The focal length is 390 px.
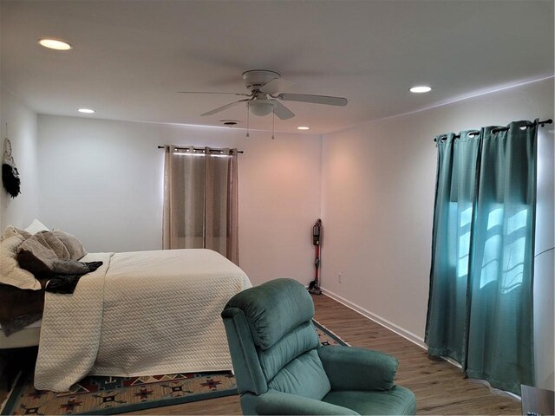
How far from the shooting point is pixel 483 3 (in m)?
1.68

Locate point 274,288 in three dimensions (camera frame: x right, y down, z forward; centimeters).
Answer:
(-2, 45, 223)

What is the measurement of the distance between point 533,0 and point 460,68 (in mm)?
970

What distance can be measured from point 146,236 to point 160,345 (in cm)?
226

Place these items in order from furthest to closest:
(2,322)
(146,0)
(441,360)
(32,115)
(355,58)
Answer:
(32,115) → (441,360) → (2,322) → (355,58) → (146,0)

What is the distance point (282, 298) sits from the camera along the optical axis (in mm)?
2197

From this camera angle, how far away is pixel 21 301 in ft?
9.61

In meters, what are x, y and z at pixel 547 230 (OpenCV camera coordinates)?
(1.90, 0.16, 2.78)

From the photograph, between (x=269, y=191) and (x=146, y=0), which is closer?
(x=146, y=0)

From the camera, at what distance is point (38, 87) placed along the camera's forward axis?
130 inches

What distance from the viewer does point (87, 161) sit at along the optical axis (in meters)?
4.97

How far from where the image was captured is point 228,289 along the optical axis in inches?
132

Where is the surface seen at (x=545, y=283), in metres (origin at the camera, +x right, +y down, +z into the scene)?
(1.89, 0.53, 2.77)

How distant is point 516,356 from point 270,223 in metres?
3.59

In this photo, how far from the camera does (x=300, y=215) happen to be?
5.98 meters

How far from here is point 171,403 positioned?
2826mm

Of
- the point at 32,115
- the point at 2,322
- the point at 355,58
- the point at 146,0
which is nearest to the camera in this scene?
the point at 146,0

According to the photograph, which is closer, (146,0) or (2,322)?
(146,0)

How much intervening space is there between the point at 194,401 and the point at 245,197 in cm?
320

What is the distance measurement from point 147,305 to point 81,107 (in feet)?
7.80

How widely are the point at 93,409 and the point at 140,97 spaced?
2559mm

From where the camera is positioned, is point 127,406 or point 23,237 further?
point 23,237

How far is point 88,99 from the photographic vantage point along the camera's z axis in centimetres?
374
